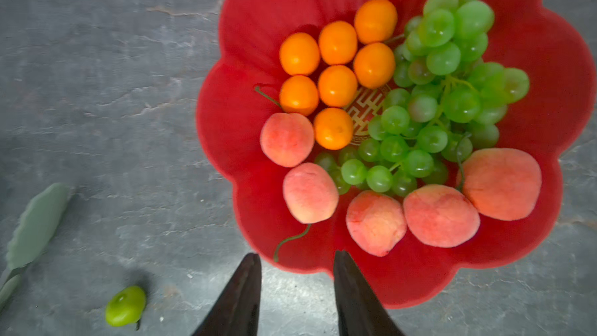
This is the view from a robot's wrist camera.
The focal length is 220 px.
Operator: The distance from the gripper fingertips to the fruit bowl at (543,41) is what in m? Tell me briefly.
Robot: Right now, the fruit bowl at (543,41) is 0.195 m from the gripper tips.
